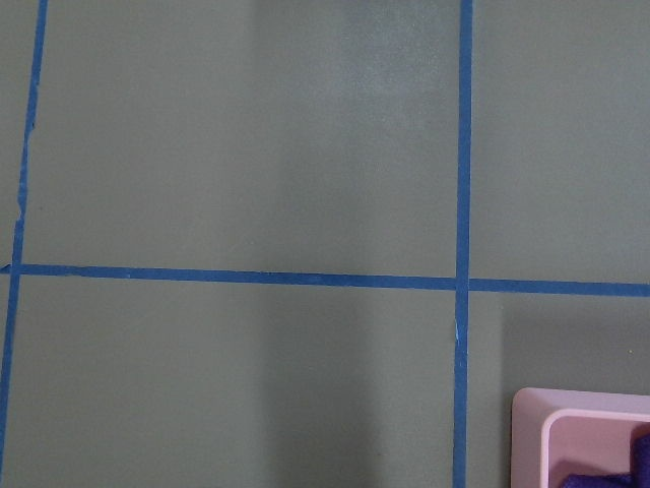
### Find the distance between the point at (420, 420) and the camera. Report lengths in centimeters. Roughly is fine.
Roughly 38 cm from the viewpoint.

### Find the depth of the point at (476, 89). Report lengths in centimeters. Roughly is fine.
About 39 cm.

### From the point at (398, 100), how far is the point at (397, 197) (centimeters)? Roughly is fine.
My estimate is 8 cm.

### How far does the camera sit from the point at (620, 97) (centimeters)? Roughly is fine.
I'd estimate 38 cm.

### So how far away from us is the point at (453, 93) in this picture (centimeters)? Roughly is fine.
About 40 cm.

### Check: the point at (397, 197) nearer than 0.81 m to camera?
Yep

